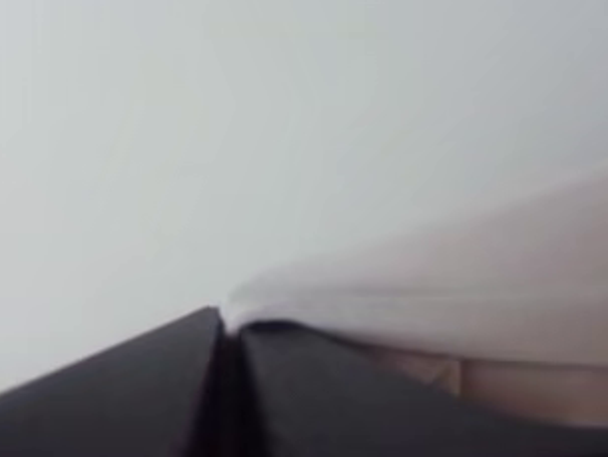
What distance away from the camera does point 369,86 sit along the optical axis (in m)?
0.34

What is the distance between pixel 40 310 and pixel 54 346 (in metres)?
0.02

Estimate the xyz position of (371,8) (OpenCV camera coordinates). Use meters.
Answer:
(0.035, -0.106, 0.323)

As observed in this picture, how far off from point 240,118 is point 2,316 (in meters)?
0.18

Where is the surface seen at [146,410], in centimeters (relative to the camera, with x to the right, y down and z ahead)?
(-1.4, 1.7, 6.1)

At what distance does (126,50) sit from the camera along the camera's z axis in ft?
1.08

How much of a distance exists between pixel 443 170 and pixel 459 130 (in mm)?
22

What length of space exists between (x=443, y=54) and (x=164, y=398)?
0.30 metres

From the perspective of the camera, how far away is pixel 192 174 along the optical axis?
349 mm

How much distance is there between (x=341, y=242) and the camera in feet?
1.18

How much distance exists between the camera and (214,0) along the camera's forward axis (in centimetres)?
32.2

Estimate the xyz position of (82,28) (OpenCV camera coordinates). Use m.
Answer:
(-0.112, -0.100, 0.326)

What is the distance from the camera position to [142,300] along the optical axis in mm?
370

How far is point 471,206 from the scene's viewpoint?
0.35 m

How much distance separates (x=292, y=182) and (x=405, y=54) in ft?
0.28

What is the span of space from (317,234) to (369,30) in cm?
10.7

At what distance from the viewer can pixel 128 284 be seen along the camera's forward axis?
368mm

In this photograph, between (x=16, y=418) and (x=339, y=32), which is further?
(x=339, y=32)

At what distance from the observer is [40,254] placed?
1.193 feet
